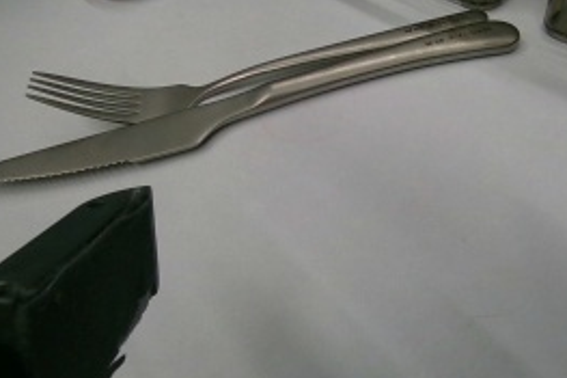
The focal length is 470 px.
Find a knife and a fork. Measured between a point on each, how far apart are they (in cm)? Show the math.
Knife: at (173, 132), depth ≈ 18.3 cm
Fork: at (111, 102), depth ≈ 20.0 cm
Difference in the image plane ≈ 3.5 cm
Depth difference = 20.0 - 18.3 = 1.7 cm
Distance = √(difference in the image plane² + depth difference²) = √(3.5² + 1.7²) = 3.9 cm
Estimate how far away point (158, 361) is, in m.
0.129
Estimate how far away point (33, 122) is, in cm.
20.7
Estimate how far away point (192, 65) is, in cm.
21.6
